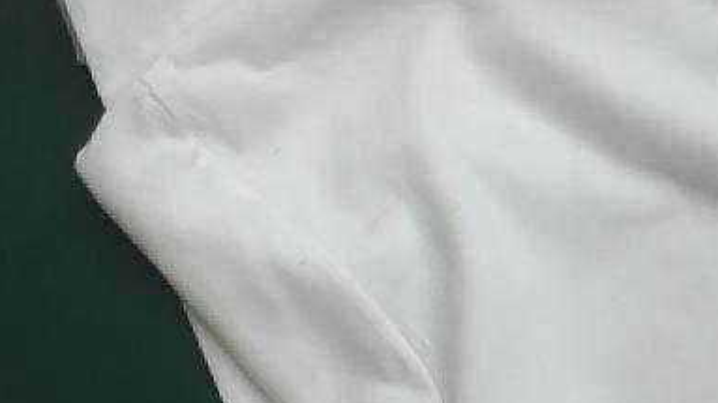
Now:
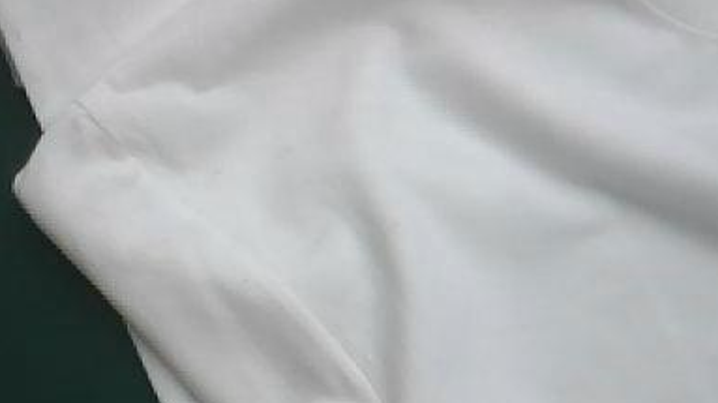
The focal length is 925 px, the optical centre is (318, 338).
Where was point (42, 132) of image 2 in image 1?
[104, 109]
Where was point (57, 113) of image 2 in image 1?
[119, 90]
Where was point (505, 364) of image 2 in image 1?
[564, 351]
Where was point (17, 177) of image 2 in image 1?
[79, 155]
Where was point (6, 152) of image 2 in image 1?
[68, 130]
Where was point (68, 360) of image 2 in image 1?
[125, 338]
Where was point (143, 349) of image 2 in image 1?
[200, 329]
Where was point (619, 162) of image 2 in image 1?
[687, 146]
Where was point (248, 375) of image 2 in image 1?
[304, 357]
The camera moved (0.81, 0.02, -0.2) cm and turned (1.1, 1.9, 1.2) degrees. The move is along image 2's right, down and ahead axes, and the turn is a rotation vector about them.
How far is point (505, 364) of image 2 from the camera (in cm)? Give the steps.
In image 1: (564, 351)
Lens distortion: small
Without the rotation = (564, 351) rotated by (-1.1, -1.9, -1.2) degrees = (532, 364)
Disparity in x = 532 − 505 = 27 px
Pixels from centre = 532 − 318 = 214 px
Depth = (focal length × move right − pixels from centre × move ahead) ÷ disparity = (925 × 0.81 − 214 × (-0.2)) ÷ 27 = (749.25 − (-42.8)) ÷ 27 = 792.05 ÷ 27 = 29.3 cm
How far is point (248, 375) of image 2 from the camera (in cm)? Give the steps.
In image 1: (304, 357)
Lens distortion: small
Without the rotation = (304, 357) rotated by (-1.1, -1.9, -1.2) degrees = (274, 375)
Disparity in x = 274 − 248 = 26 px
Pixels from centre = 274 − 318 = -44 px
Depth = (focal length × move right − pixels from centre × move ahead) ÷ disparity = (925 × 0.81 − (-44) × (-0.2)) ÷ 26 = (749.25 − 8.8) ÷ 26 = 740.45 ÷ 26 = 28.5 cm
